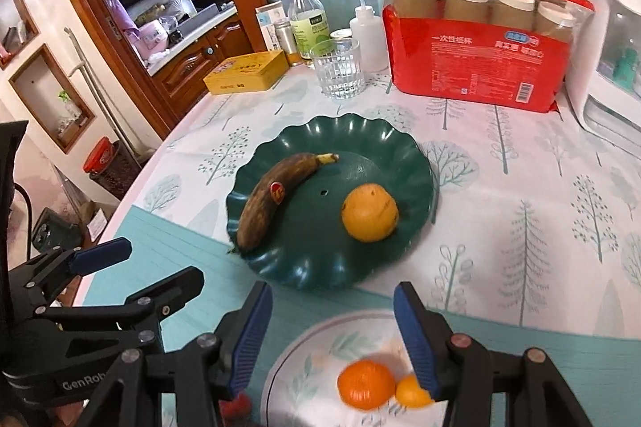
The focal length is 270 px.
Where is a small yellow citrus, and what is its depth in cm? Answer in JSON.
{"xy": [370, 212], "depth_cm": 24.3}
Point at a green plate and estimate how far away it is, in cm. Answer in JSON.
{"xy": [308, 250], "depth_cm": 28.5}
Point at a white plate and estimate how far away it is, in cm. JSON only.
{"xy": [300, 403], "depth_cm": 20.8}
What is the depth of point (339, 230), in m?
0.290
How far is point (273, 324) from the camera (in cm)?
25.6
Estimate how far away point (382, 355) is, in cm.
22.0
